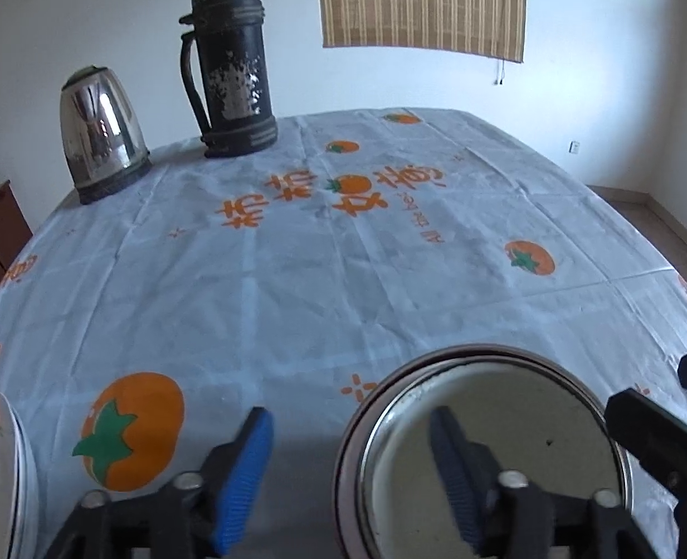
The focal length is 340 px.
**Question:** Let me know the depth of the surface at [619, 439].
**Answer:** About 0.076 m from the camera.

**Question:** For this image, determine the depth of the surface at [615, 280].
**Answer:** That's 0.268 m.

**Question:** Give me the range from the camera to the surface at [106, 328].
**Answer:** Maybe 0.247 m.

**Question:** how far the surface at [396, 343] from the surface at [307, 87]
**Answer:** It comes to 1.760 m.

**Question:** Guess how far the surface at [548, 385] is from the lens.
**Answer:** Estimated at 0.120 m.

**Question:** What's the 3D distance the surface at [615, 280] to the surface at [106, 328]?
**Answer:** 0.491 m or so.

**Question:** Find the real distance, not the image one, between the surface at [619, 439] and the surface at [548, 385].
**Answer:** 0.045 m

